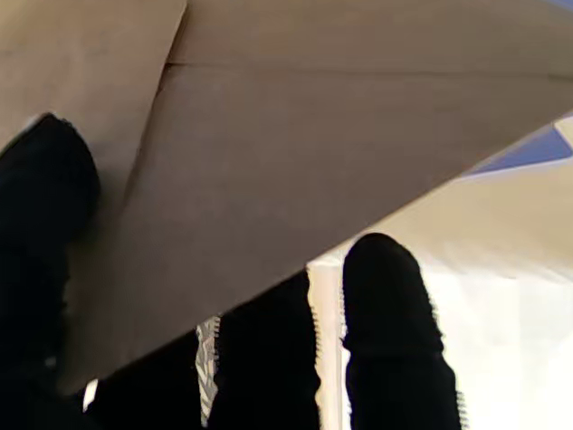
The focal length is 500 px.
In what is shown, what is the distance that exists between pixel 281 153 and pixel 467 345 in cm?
37.4

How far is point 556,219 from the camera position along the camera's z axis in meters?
0.39

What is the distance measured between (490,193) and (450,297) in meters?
0.09

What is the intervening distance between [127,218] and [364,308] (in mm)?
58

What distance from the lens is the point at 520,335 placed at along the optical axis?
414 mm

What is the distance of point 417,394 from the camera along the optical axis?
11.4 cm

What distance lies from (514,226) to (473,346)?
9.9 centimetres

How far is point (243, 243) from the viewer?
0.10 meters

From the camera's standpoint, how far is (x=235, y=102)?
113 millimetres

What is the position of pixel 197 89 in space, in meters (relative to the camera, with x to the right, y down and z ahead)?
(-0.021, -0.030, 0.114)

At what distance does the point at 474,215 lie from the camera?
1.394 ft

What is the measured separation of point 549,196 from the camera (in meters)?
0.39

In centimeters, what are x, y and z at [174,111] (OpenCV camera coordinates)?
(-2.6, -2.4, 11.1)

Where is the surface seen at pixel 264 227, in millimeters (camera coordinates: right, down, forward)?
(-5, 3, 103)

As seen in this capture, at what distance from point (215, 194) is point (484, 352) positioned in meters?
0.38

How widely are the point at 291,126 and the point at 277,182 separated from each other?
1.4cm

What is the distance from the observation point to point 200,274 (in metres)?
0.10

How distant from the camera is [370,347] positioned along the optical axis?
11.9 cm
